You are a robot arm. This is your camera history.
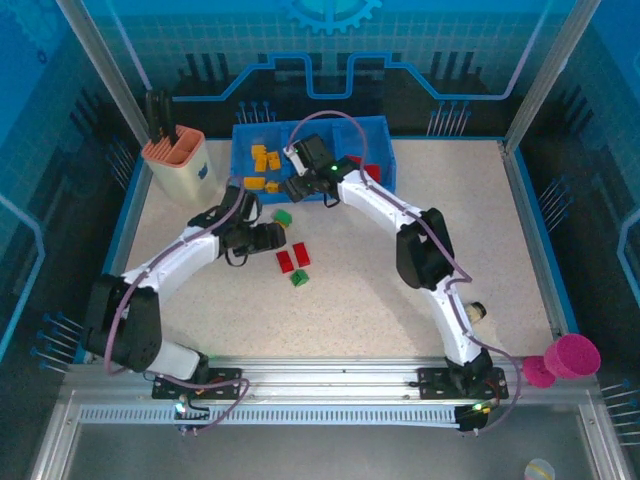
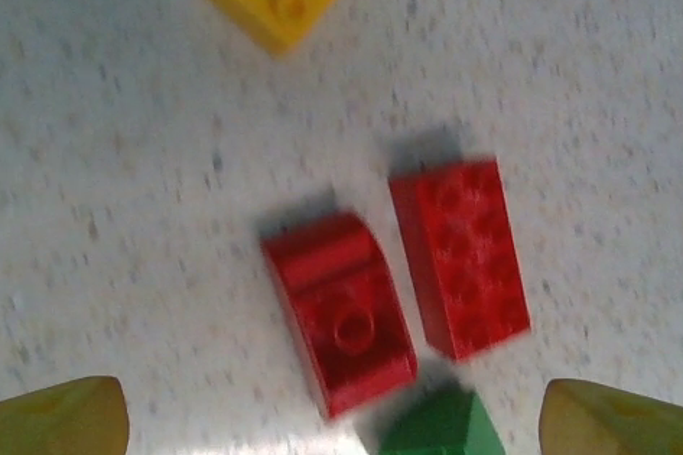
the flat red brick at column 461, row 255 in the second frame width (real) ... 3.6 cm
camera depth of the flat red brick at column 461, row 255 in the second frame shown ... 18.1 cm
